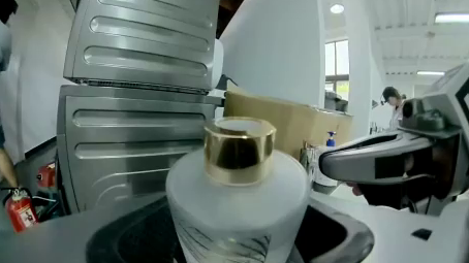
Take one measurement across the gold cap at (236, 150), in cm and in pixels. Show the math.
Actual span: about 3.0 cm
Endpoints: (205, 150), (273, 150)
Apparent span = 273 - 205 = 68 px
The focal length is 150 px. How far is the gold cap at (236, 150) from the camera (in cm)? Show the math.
Depth = focal length * actual span / apparent span = 150 * 3.0 / 68 = 6.6 cm
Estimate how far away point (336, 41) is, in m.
5.795
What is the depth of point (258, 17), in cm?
141.2
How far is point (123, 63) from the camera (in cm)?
37.5
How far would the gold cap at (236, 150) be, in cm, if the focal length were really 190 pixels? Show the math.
Depth = focal length * actual span / apparent span = 190 * 3.0 / 68 = 8.4 cm
